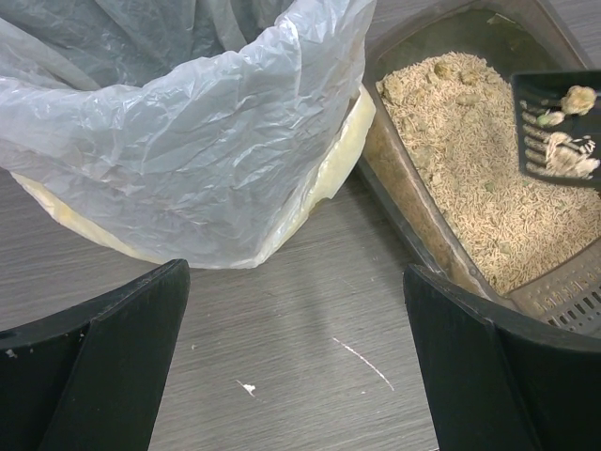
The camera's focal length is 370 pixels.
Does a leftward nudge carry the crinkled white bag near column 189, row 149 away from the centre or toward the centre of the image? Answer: away from the centre
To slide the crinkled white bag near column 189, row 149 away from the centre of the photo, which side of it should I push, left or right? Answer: right
